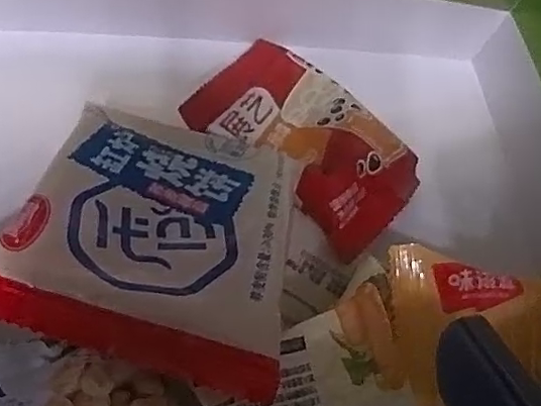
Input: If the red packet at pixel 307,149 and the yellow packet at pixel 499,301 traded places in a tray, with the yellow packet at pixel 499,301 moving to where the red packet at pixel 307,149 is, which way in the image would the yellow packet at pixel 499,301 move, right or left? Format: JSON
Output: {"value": "left"}
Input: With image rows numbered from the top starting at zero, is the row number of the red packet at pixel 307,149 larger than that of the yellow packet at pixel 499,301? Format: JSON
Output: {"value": "no"}
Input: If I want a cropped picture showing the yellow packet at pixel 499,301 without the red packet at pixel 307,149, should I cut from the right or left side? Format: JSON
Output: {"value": "left"}
